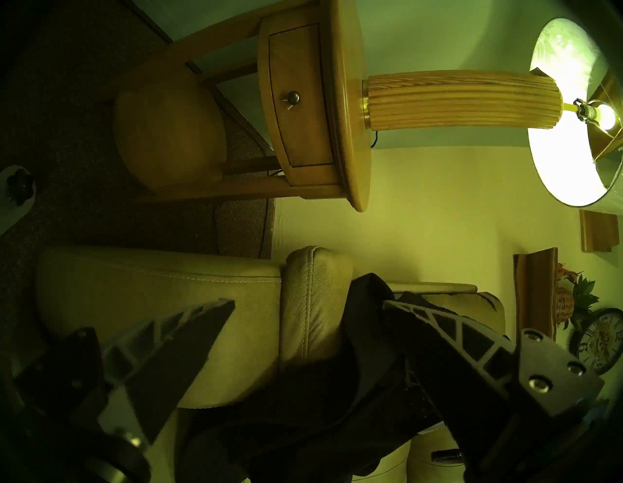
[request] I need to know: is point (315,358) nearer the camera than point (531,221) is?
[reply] Yes
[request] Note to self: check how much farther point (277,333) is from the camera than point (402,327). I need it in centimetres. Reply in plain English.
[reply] Just about 13.9cm.
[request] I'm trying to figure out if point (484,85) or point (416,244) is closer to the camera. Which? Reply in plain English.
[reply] Point (484,85) is the nearer one.
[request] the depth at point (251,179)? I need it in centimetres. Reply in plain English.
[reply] Point (251,179) sits about 48.3cm away.
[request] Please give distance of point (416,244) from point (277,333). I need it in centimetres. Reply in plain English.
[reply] Roughly 114.0cm in a straight line.
